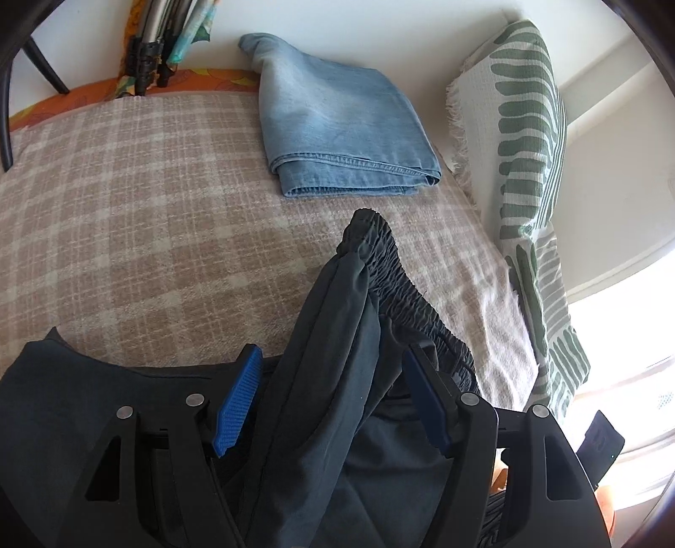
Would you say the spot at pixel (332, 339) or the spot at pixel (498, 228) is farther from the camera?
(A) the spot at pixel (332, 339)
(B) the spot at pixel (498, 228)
B
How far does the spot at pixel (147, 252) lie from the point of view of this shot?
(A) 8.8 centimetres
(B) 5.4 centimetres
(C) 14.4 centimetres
C
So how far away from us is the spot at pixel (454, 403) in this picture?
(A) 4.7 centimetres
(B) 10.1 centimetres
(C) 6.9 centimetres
C
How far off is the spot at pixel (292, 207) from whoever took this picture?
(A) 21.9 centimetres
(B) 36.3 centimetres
A
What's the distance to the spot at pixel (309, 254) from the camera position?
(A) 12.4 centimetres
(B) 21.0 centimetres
B
